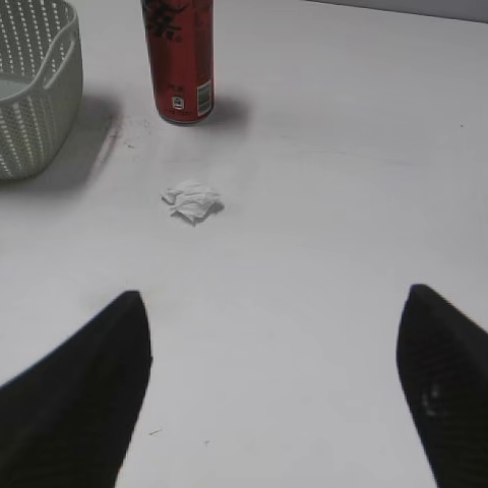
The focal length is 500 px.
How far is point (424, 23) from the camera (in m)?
0.623
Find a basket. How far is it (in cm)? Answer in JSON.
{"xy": [17, 46], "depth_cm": 45.0}
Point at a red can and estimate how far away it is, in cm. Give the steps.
Location: (177, 24)
Endpoints: (150, 62), (212, 61)
Size in the image = sqrt((212 - 150)**2 + (62 - 61)**2) = 62 px
True size ~ 5.2 cm
Distance = focal length * true size / size in the image = 500 * 5.2 / 62 = 41.9 cm
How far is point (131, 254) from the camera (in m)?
0.362
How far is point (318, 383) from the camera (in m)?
0.312
